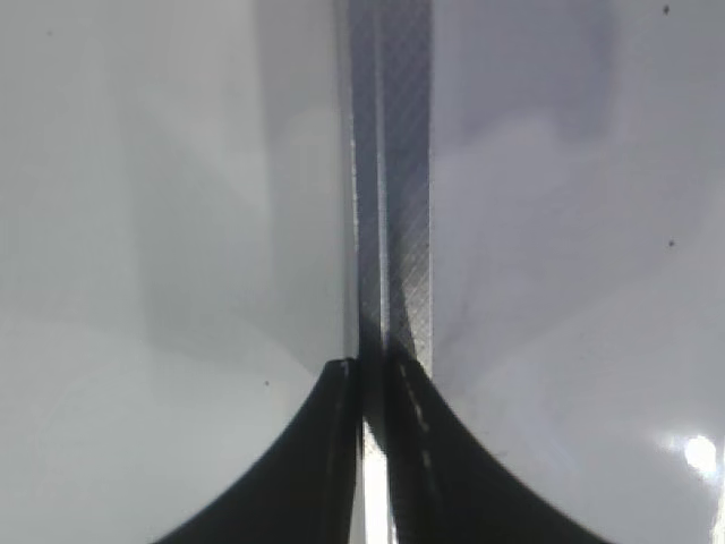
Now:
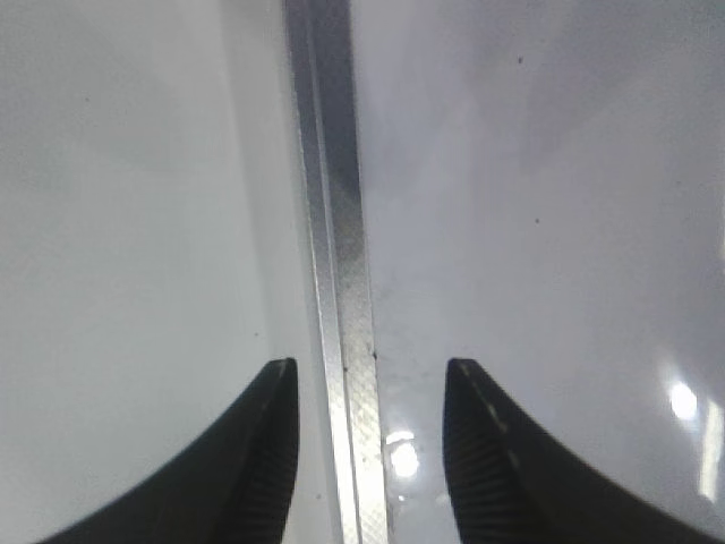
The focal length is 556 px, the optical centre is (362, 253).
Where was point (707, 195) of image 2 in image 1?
out of view
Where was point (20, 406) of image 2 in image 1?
out of view
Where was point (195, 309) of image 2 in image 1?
[185, 344]
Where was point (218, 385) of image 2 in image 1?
[210, 452]
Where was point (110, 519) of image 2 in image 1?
on the gripper
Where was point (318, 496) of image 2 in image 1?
out of view
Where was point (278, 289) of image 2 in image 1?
[303, 321]
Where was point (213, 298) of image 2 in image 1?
[211, 329]
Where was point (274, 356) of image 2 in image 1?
[291, 414]
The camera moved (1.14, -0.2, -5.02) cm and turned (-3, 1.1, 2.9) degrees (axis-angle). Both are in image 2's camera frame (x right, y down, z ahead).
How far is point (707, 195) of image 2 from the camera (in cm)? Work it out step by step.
Match in image 1: out of view, so can't triangulate
Depth ≈ 18.3 cm
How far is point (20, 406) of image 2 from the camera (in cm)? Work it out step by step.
Match in image 1: out of view, so can't triangulate
Depth ≈ 17.2 cm
